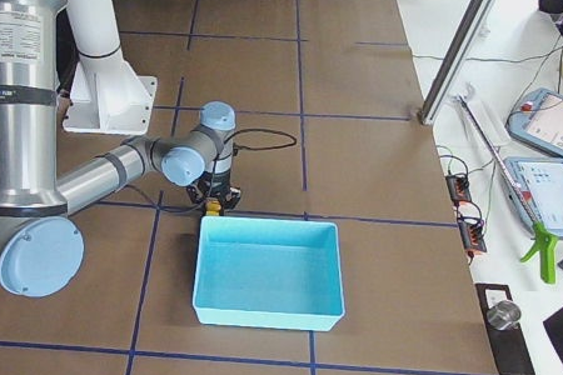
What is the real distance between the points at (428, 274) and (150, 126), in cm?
89.2
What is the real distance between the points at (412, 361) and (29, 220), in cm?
84.1
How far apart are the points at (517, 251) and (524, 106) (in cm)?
61.3
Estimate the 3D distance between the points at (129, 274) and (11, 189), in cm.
55.1
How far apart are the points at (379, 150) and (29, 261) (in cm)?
109.8
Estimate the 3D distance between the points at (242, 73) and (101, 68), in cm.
50.0
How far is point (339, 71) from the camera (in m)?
1.592
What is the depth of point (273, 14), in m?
1.793
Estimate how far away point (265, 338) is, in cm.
104.1
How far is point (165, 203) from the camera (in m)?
1.262
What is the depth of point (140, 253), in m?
1.172
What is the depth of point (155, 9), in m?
1.801
